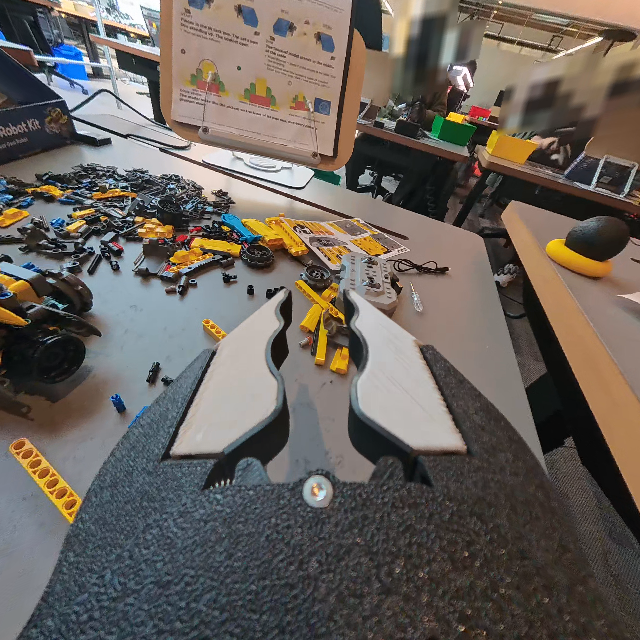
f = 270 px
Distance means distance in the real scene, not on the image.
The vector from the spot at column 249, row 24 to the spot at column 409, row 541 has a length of 67.1 centimeters.
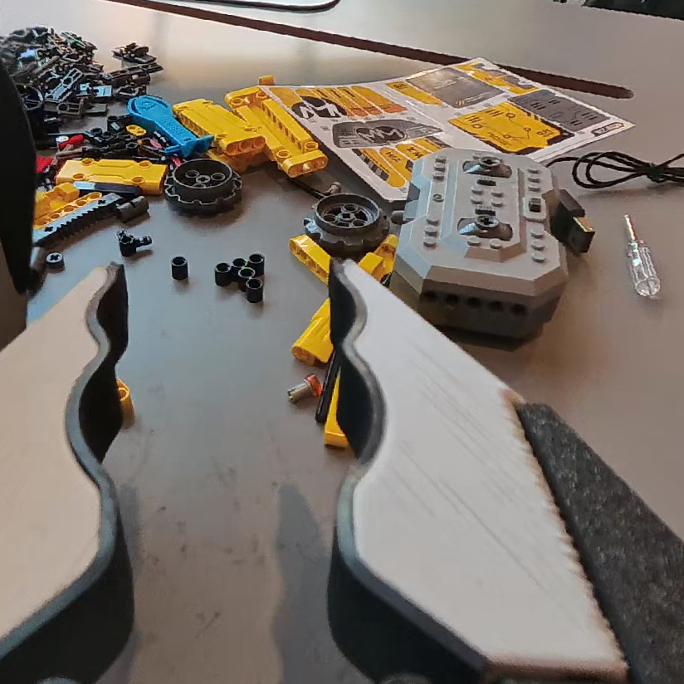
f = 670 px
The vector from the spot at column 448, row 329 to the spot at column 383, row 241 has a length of 5.8 centimeters.
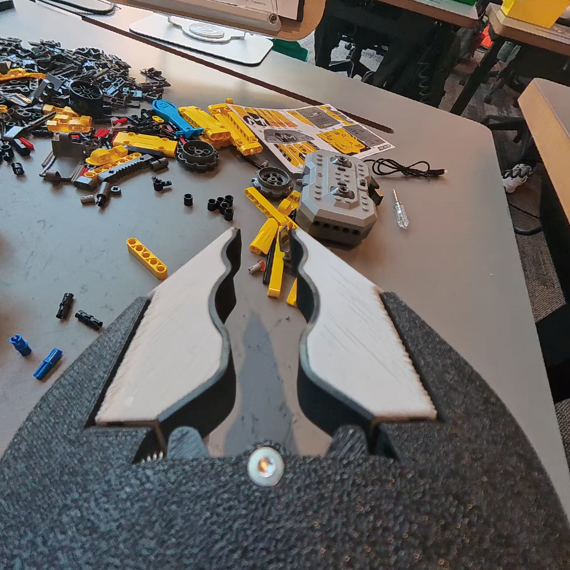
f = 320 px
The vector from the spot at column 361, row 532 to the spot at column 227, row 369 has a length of 3.9 centimeters.
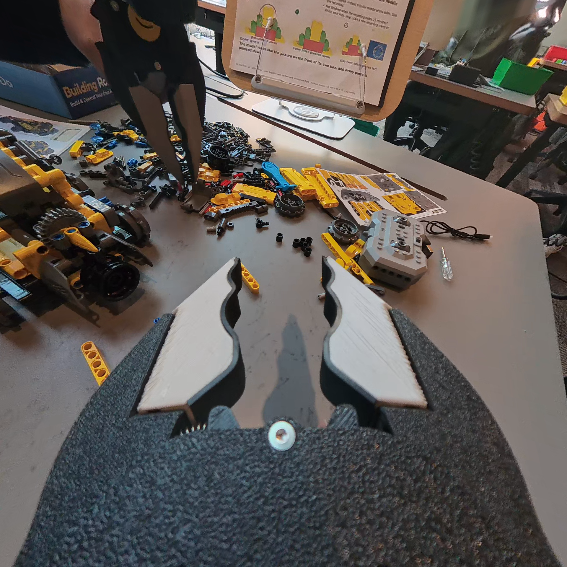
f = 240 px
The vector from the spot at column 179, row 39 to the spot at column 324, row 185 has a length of 21.5 centimeters.
